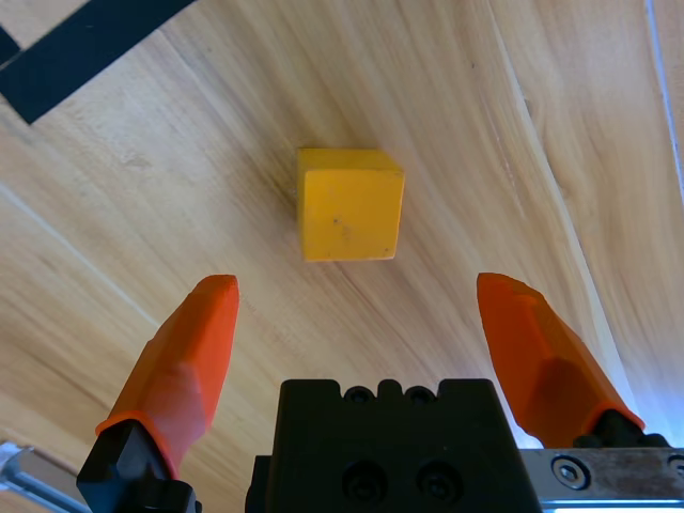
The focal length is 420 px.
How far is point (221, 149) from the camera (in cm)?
18.8
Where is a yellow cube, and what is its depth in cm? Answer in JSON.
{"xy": [350, 189], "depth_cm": 16.6}
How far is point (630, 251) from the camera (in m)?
0.255
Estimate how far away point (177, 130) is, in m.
0.181
